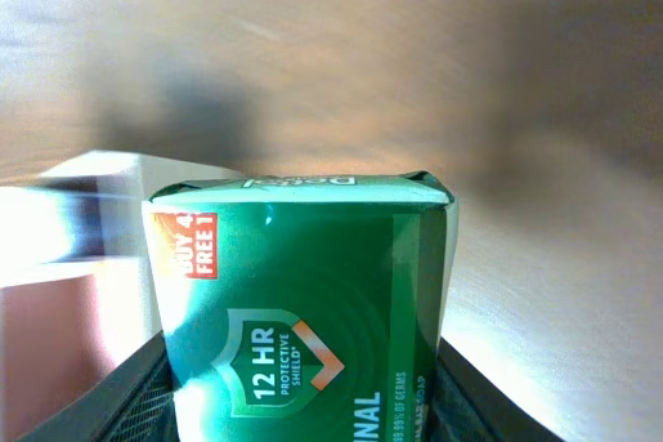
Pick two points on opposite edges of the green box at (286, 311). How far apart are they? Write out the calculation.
True size ≈ 5.0 cm
Opposite edges: (161, 316), (443, 305)
Apparent size = √((443 − 161)² + (316 − 305)²) = 282 px
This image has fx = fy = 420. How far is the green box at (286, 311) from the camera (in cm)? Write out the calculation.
Depth = focal length × true size / apparent size = 420 × 5.0 / 282 = 7.4 cm
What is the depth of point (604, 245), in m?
0.180
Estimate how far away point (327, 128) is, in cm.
25.8
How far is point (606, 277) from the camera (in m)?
0.179
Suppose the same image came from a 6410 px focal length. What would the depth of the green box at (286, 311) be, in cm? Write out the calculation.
Depth = focal length × true size / apparent size = 6410 × 5.0 / 282 = 113.7 cm
